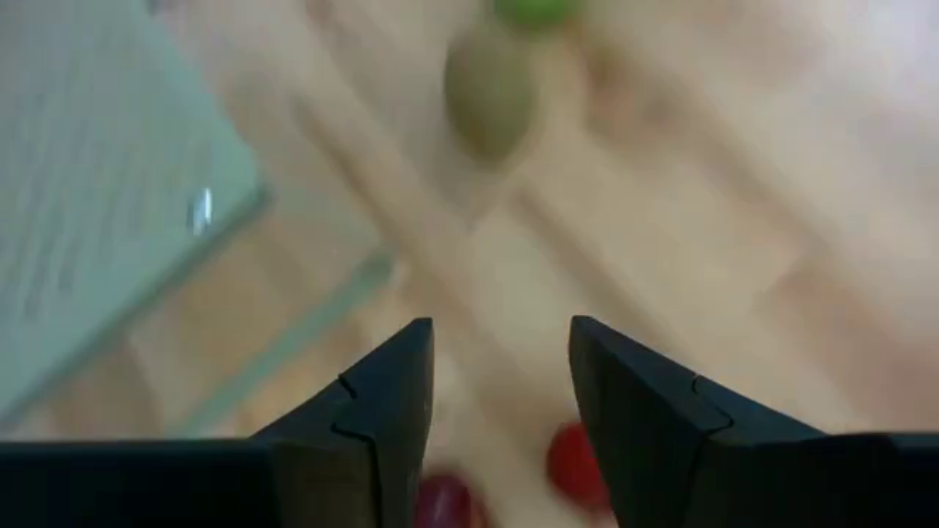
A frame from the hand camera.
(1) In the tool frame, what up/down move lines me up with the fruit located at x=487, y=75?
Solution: It's 5.9 cm up.
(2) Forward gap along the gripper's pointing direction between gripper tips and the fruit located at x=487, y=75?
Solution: I'd say 17.4 cm.
